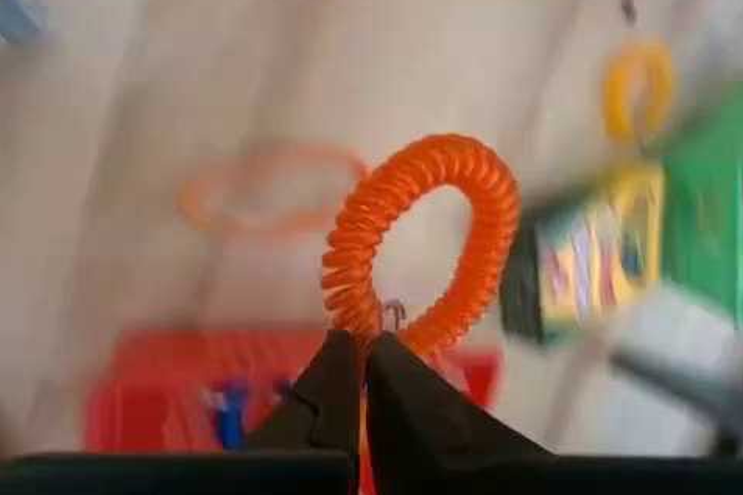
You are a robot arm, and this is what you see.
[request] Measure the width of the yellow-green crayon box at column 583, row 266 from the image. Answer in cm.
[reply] 10.4 centimetres
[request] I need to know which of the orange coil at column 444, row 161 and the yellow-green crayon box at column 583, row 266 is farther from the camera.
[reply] the yellow-green crayon box
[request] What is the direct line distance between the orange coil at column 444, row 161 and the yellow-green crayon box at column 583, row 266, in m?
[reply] 0.193 metres
